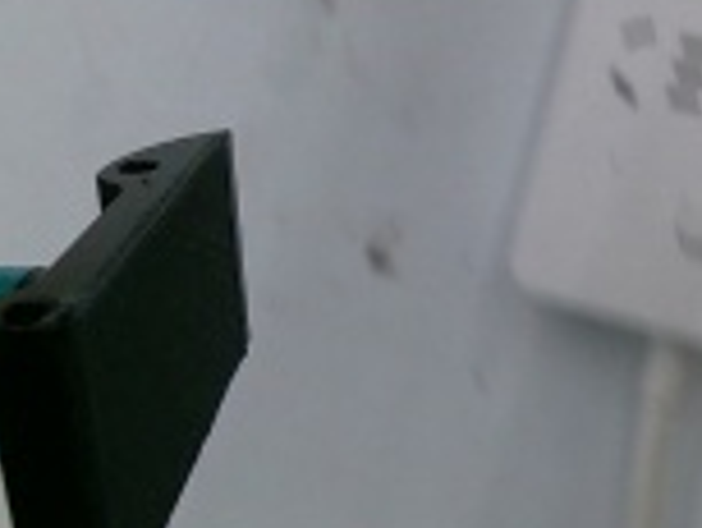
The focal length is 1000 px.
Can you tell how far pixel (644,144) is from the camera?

22.5cm.

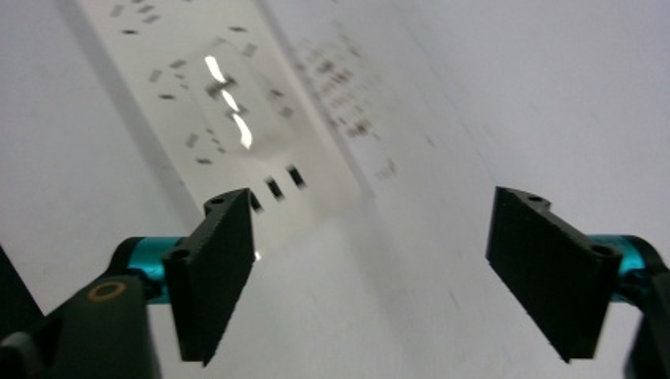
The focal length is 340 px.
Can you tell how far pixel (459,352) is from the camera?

22.8cm.

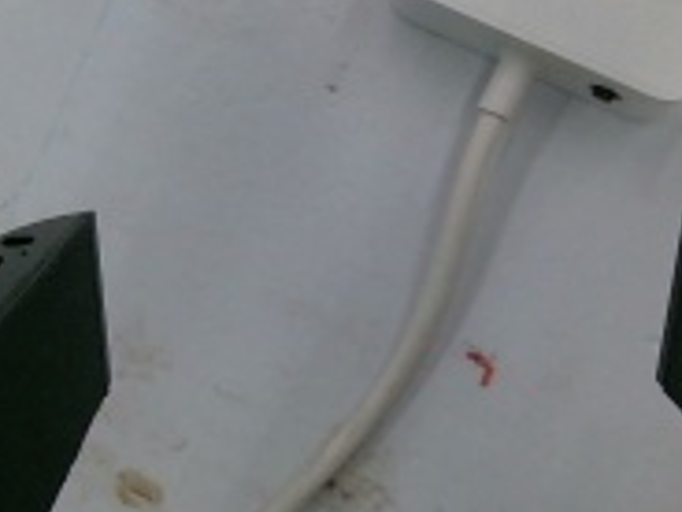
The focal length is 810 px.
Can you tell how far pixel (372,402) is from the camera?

23.5cm.

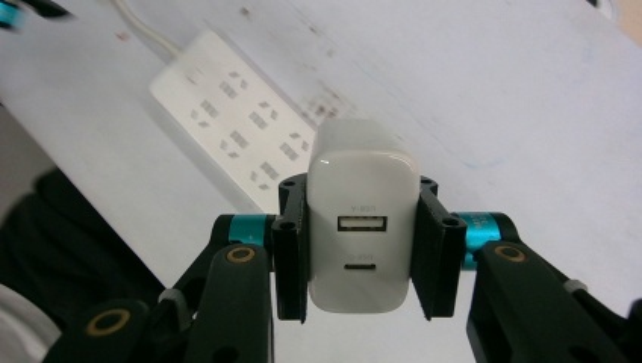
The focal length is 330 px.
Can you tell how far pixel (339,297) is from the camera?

10.4cm.

